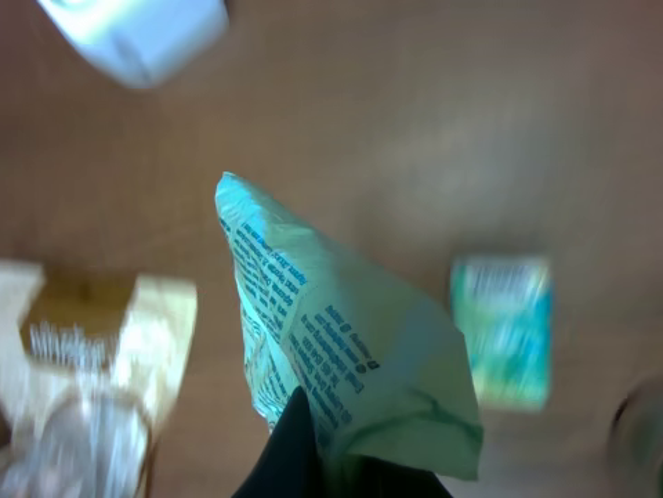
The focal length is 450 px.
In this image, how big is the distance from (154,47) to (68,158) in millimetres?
116

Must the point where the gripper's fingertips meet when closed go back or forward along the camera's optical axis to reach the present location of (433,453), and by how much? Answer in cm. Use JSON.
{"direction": "back", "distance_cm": 2.5}

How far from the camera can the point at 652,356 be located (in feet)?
0.786

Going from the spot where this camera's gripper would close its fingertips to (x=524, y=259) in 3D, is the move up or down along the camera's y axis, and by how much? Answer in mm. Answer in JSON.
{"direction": "up", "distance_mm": 28}

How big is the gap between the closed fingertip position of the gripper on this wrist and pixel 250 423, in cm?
23.5

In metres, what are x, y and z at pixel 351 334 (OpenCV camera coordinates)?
(0.004, 0.016, 0.084)

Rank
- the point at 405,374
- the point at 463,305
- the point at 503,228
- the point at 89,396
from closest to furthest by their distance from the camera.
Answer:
the point at 405,374 < the point at 463,305 < the point at 503,228 < the point at 89,396

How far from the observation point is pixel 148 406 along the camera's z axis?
31.9 centimetres

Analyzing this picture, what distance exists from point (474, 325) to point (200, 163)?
211mm

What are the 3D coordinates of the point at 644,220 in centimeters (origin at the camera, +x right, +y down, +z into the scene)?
(17.7, -1.6, 24.1)

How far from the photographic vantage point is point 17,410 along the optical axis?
0.317 metres

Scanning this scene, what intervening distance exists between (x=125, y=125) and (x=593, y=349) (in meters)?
0.346

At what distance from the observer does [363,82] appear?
0.286 meters

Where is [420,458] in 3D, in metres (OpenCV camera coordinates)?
(0.014, 0.032, 0.067)

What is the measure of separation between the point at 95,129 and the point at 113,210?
0.063m

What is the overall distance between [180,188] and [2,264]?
167mm

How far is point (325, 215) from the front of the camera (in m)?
0.292

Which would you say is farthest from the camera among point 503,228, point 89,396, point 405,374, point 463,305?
point 89,396

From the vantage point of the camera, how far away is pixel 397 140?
0.280 meters

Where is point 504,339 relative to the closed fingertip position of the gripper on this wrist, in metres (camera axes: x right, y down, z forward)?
(0.085, 0.013, 0.134)

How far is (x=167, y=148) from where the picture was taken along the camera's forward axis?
1.064 ft

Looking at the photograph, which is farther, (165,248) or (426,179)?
(165,248)

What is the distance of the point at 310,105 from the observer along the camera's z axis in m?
0.296

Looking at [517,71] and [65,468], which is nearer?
[517,71]

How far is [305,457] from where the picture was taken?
0.220ft

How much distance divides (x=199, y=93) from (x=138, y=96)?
0.161 ft
